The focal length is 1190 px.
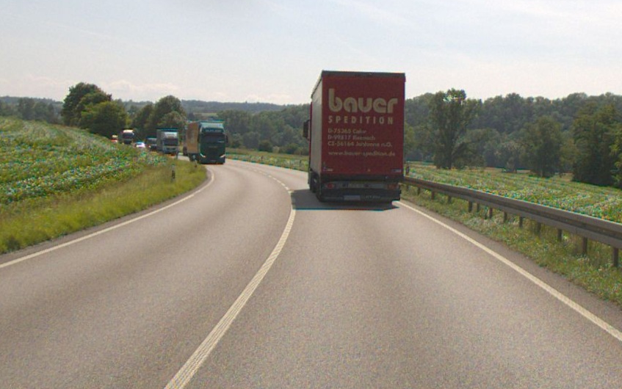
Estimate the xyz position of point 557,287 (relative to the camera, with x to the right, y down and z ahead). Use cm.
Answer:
(295, 107, 1408)

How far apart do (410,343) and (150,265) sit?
751 cm

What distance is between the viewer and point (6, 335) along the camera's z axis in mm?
10369

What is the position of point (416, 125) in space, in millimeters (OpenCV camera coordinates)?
(3113, -1930, 34988)

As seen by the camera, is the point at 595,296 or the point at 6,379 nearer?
the point at 6,379

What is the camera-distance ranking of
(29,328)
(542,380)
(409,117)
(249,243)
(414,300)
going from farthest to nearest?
(409,117), (249,243), (414,300), (29,328), (542,380)

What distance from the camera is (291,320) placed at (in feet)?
36.6

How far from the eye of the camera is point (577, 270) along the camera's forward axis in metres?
15.2

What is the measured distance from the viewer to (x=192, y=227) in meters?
25.2

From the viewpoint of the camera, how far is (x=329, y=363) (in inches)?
349

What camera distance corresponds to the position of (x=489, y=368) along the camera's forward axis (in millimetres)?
8641

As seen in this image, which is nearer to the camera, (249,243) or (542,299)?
(542,299)

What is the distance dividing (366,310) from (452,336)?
1.86 metres

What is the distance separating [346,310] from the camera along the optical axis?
460 inches

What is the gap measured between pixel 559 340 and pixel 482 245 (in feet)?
34.5

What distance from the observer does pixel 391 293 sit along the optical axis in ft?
43.8

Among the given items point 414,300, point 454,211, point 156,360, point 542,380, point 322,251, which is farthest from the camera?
point 454,211

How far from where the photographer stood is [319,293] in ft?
44.0

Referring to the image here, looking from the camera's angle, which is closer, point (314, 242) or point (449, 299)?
point (449, 299)

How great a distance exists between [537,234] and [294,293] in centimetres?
831

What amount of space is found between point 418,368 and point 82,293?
5.69 m

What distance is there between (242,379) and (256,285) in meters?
5.91

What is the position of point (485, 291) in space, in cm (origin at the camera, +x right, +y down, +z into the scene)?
(201, 107, 1356)
